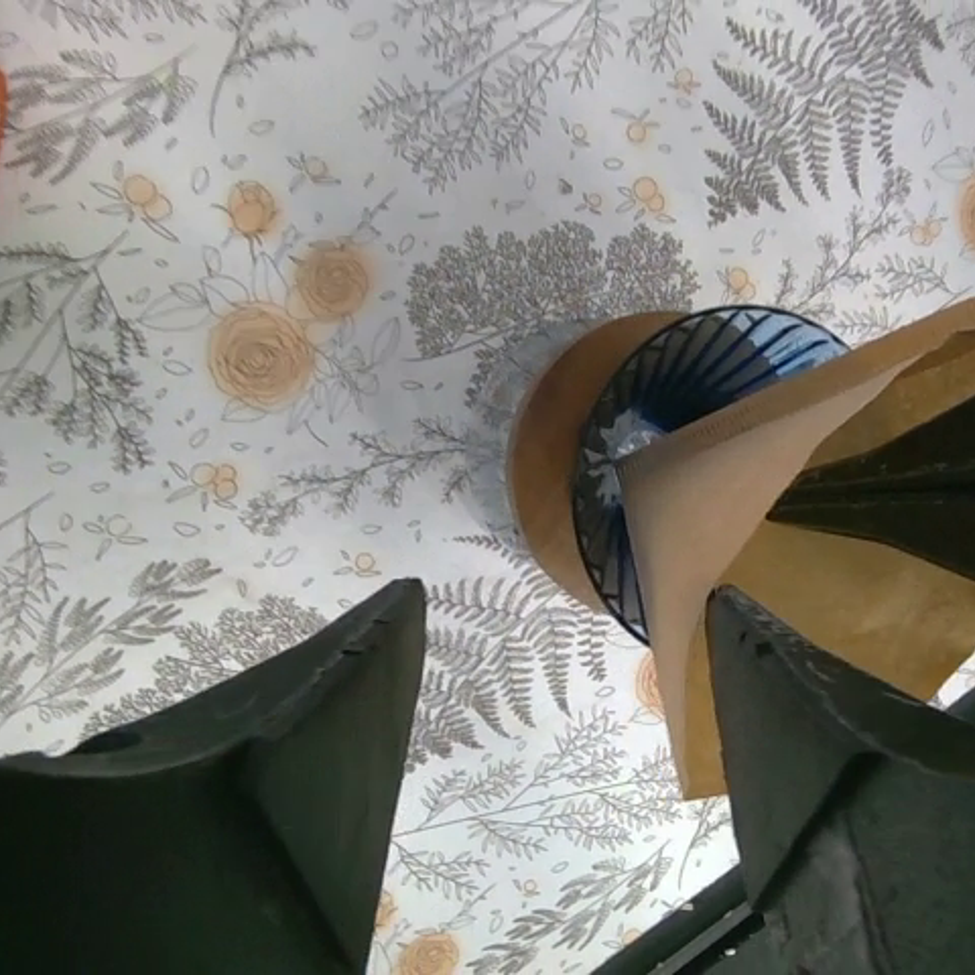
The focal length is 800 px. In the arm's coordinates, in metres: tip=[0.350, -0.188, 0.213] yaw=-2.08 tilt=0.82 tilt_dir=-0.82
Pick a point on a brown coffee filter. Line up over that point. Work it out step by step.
Brown coffee filter: pixel (886, 610)
Going straight down, the gripper lands at: (417, 494)
Offset right in the image ~ 0.088 m
Offset up in the image ~ -0.012 m
Image right, in the arm's axes = (cos(yaw), sin(yaw)) = (cos(-2.08), sin(-2.08)) = (-0.487, -0.873)
Image up, in the arm's axes = (-sin(yaw), cos(yaw)) = (0.873, -0.487)
Move = offset right * image right + offset up * image up = 0.088 * (-0.487, -0.873) + (-0.012) * (0.873, -0.487) = (-0.053, -0.071) m
Goal = tip + move = (0.350, -0.188) + (-0.053, -0.071) = (0.297, -0.259) m
Length of the move = sqrt((-0.053)**2 + (-0.071)**2) = 0.089 m
Already lined up (within 0.02 m)? 0.089 >= 0.02, so no
